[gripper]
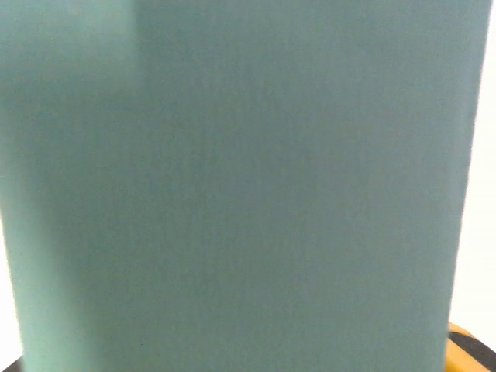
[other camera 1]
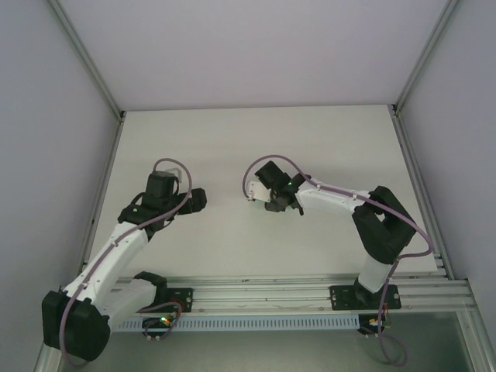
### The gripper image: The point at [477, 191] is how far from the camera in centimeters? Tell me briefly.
Maybe 21.2 centimetres.

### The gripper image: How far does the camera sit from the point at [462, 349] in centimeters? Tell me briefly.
Roughly 5.7 centimetres.

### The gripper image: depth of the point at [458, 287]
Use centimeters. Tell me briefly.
Maybe 22.9 centimetres.

